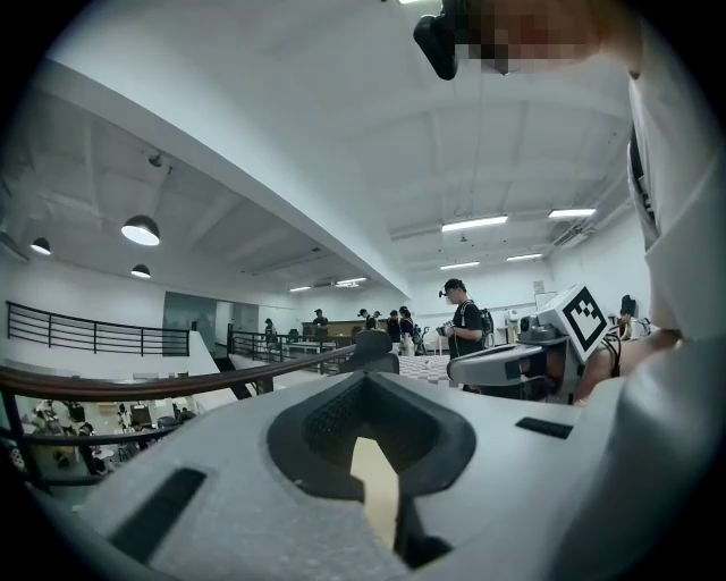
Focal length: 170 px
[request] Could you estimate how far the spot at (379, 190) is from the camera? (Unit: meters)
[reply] 3.116 m
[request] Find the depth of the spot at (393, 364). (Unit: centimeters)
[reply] 130.4 cm
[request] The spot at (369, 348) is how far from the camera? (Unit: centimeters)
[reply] 118.9 cm
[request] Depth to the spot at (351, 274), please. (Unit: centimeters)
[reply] 662.7 cm
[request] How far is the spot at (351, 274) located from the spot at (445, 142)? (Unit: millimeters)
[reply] 5211 mm
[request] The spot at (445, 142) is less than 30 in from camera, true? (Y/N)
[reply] N
